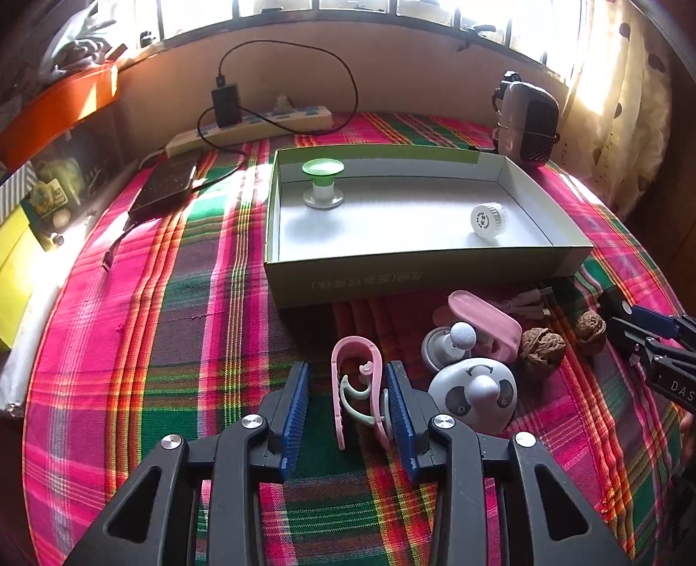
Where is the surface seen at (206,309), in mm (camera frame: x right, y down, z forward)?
(-85, 15, 149)

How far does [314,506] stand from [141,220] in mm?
278

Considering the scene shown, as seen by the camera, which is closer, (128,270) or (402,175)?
(128,270)

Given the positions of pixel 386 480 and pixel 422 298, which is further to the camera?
pixel 422 298

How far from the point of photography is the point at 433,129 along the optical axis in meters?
0.407

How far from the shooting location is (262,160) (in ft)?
0.945

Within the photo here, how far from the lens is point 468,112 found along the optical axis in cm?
48.1

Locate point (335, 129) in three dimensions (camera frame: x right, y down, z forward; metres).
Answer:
(-0.018, -0.233, 0.371)

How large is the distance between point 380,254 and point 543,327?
0.393 ft

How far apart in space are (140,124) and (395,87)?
491 mm

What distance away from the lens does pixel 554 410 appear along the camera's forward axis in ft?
0.355

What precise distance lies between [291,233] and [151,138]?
0.452 m

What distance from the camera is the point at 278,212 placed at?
197mm

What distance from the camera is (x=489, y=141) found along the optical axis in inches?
15.87

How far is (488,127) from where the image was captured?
483 mm

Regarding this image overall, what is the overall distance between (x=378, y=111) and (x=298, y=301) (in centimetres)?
47.9

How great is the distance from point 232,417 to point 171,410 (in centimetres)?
3.6

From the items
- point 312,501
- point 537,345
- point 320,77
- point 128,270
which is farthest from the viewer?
point 320,77

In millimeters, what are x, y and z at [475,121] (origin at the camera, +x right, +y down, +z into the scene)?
(288, -370, 498)

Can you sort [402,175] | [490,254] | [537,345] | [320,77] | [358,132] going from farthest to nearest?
[320,77] → [358,132] → [402,175] → [490,254] → [537,345]

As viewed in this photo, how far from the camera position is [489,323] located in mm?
119

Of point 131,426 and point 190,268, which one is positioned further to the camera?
point 190,268

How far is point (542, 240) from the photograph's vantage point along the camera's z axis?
0.671 ft
